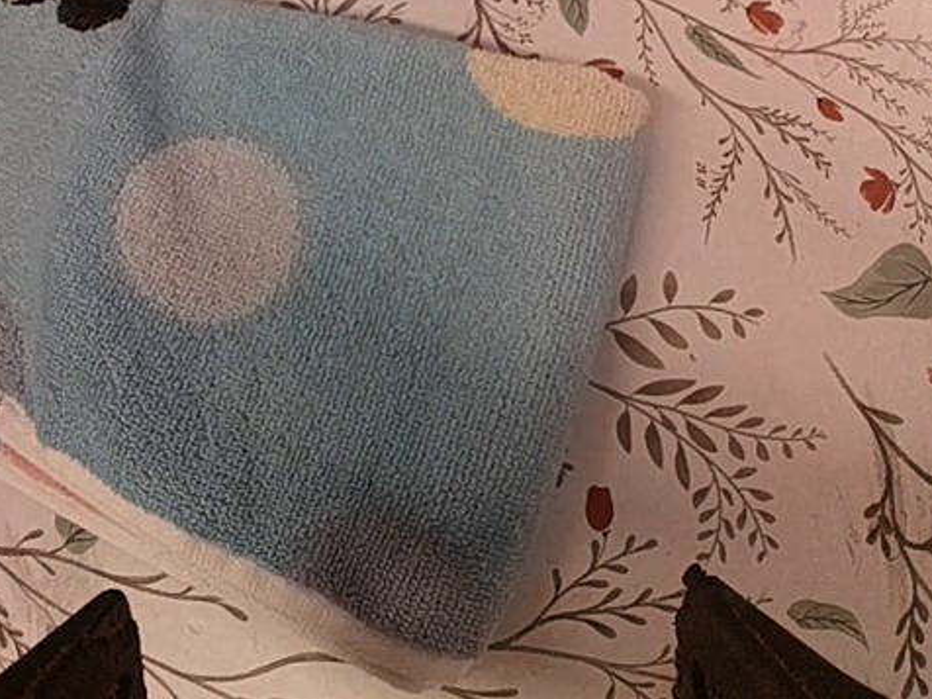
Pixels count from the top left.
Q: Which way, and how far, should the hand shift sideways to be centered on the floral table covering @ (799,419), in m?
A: Right 0.087 meters.
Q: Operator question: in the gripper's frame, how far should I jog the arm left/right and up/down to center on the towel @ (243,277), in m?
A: Left 0.036 meters, up 0.026 meters.
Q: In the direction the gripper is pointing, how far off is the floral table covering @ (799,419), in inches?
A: 1.6 inches.
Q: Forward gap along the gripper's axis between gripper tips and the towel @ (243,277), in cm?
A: 7.3 centimeters.
